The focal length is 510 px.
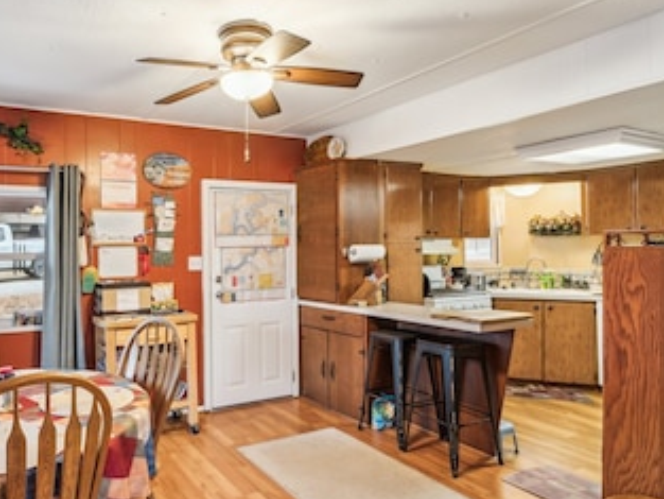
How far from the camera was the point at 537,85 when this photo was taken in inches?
124

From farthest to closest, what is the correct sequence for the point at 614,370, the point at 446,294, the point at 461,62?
the point at 446,294, the point at 461,62, the point at 614,370

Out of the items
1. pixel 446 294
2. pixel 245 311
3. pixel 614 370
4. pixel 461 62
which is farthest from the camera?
pixel 446 294

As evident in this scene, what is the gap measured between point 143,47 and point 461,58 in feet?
5.82

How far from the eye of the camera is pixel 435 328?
390 centimetres

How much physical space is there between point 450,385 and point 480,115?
168cm

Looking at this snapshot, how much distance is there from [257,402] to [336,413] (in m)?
0.71

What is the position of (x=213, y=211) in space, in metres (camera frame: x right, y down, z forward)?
(-1.08, -0.33, 4.37)

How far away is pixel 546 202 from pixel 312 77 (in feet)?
14.1

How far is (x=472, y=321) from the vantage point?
11.2 ft

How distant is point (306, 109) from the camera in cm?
404

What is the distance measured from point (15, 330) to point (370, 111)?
125 inches

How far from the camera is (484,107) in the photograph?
3417mm

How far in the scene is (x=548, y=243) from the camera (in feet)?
19.9

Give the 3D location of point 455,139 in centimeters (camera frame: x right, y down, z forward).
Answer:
(78, -76, 379)

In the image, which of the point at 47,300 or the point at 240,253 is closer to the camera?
the point at 47,300

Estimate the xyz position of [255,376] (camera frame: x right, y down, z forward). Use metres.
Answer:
(-0.73, 1.14, 4.55)

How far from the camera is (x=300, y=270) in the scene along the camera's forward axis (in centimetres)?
479

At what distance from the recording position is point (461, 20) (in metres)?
2.60

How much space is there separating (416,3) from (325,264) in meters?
2.48

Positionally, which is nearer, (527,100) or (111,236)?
(527,100)

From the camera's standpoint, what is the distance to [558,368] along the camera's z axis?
5.31m

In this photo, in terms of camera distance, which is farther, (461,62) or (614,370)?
(461,62)
